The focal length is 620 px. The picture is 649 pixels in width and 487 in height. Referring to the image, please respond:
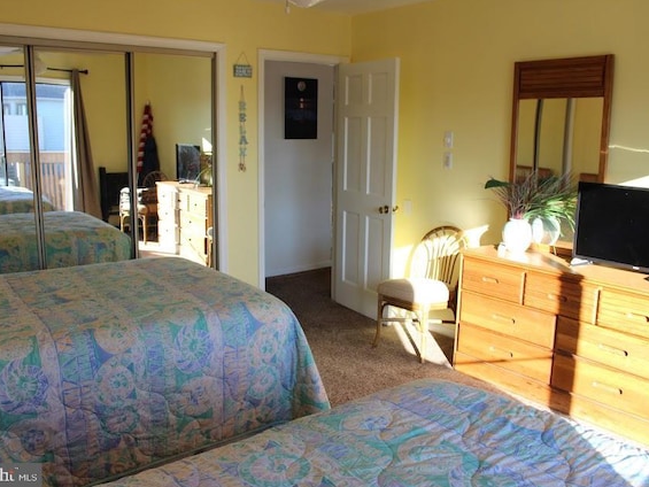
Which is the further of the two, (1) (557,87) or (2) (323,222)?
(2) (323,222)

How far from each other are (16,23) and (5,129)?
658 mm

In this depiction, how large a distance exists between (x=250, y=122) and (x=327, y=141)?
1.86 m

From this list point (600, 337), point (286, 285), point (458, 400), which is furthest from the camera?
point (286, 285)

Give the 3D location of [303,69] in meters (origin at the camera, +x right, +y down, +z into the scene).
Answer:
(-0.21, -1.77, 6.26)

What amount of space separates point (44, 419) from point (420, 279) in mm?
2828

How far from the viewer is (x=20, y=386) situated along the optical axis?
7.08 ft

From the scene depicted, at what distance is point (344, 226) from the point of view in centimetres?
537

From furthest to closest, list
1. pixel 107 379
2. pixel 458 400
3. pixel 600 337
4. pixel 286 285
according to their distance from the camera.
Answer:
pixel 286 285 → pixel 600 337 → pixel 107 379 → pixel 458 400

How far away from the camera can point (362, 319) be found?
5095 mm

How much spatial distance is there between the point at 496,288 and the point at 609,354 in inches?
29.7

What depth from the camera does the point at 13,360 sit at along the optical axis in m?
2.17

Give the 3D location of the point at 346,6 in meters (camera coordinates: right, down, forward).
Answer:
(0.17, -1.88, 4.88)

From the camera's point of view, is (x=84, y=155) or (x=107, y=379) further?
(x=84, y=155)

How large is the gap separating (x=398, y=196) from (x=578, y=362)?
2122 mm

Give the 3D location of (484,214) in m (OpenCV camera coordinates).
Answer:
(1.13, -0.21, 4.35)

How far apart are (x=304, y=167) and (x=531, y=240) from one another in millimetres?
3127

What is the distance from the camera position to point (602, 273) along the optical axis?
332 cm

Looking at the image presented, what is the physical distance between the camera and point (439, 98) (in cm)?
461

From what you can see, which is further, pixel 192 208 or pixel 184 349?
pixel 192 208

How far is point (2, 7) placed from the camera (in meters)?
3.79

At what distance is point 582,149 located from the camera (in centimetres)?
368

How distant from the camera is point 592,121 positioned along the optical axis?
363cm
